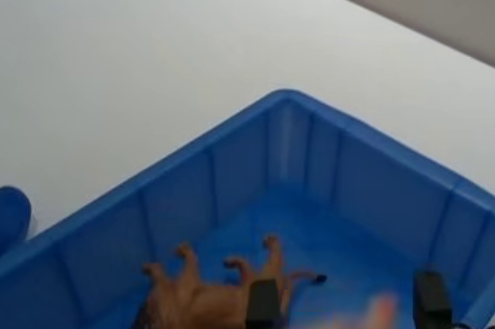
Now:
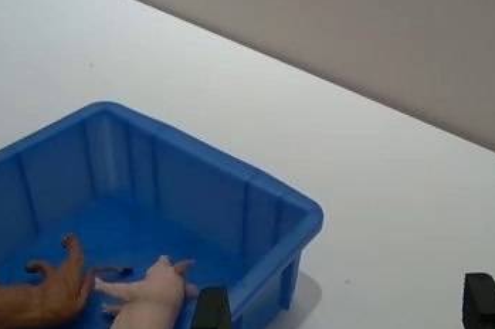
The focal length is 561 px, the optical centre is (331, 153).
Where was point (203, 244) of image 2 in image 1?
[383, 247]
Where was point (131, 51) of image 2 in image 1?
[281, 26]
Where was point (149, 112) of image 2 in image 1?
[308, 94]
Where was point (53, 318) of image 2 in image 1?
hidden
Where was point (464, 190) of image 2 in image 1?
out of view
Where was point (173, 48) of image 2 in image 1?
[324, 24]
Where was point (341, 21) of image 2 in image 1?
out of view
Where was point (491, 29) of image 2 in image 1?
out of view
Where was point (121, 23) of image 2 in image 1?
out of view
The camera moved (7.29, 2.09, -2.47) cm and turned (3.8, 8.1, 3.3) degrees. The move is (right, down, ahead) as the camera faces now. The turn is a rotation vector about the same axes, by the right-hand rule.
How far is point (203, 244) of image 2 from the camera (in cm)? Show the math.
Same point in image 1: (383, 247)
Lens distortion: small
With the camera's turn undone = (383, 247) rotated by (-3.8, -8.1, -3.3) degrees = (310, 284)
Shift in x = 310 - 203 = 107 px
Pixels from centre = 310 - 331 = -21 px
Depth = (focal length × move right - pixels from centre × move ahead) / shift = (561 × 7.29 - (-21) × (-2.47)) / 107 = (4089.69 - 51.87) / 107 = 4037.82 / 107 = 37.7 cm
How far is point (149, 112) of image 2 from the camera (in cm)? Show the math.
Same point in image 1: (308, 94)
Lens distortion: small
With the camera's turn undone = (308, 94) rotated by (-3.8, -8.1, -3.3) degrees = (226, 135)
Shift in x = 226 - 149 = 77 px
Pixels from centre = 226 - 331 = -105 px
Depth = (focal length × move right - pixels from centre × move ahead) / shift = (561 × 7.29 - (-105) × (-2.47)) / 77 = (4089.69 - 259.35) / 77 = 3830.34 / 77 = 49.7 cm
